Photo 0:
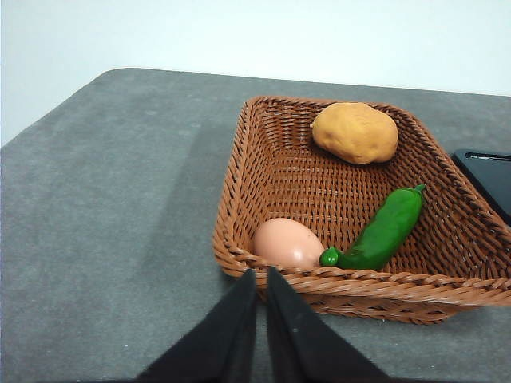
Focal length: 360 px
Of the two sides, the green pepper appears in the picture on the right.
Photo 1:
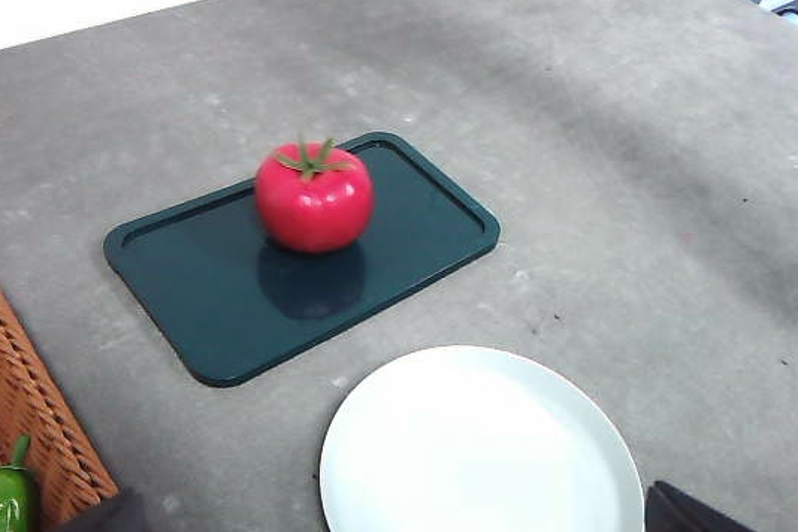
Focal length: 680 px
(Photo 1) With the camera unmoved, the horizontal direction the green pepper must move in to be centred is right.
